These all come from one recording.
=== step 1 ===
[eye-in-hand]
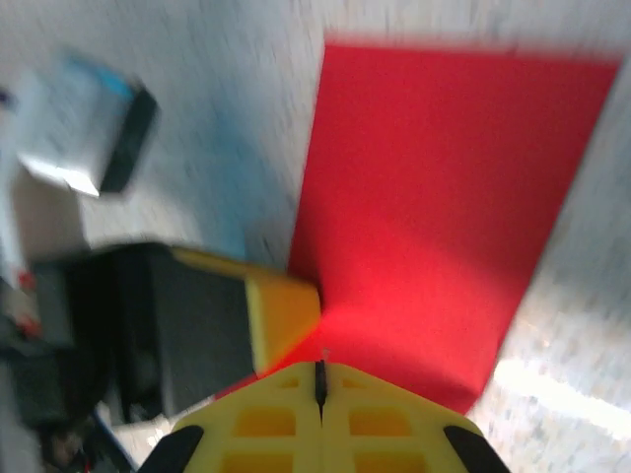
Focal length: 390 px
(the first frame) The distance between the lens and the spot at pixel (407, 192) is 13.4 centimeters.
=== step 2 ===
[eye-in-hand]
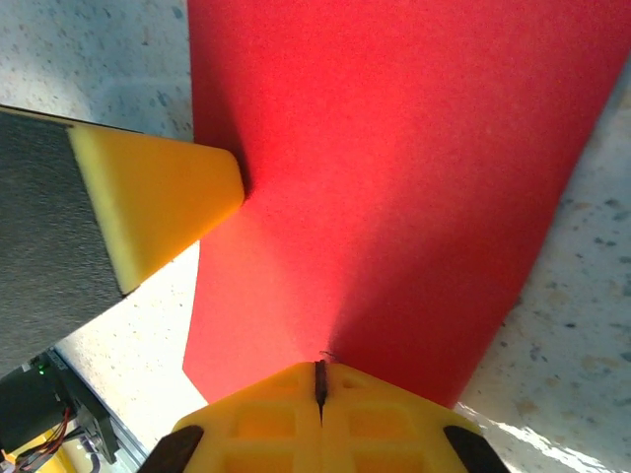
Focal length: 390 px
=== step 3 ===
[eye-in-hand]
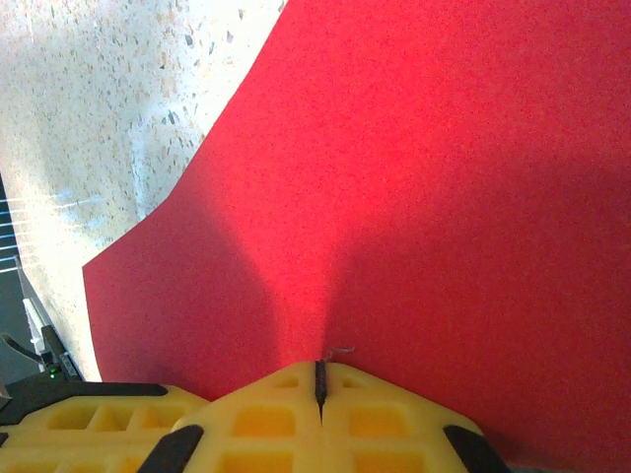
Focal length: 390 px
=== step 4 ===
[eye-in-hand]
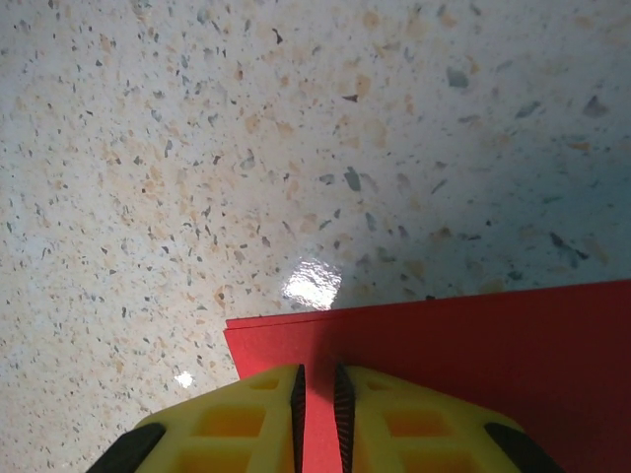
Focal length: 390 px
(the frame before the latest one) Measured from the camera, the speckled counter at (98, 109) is 17.7 centimeters away.
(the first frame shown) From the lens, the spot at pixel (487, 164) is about 11.6 centimeters away.
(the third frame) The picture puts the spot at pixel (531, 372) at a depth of 5.9 centimeters.
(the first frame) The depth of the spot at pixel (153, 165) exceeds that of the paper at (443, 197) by 12.0 centimeters.
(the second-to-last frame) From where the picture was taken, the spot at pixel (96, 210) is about 21.4 centimeters away.
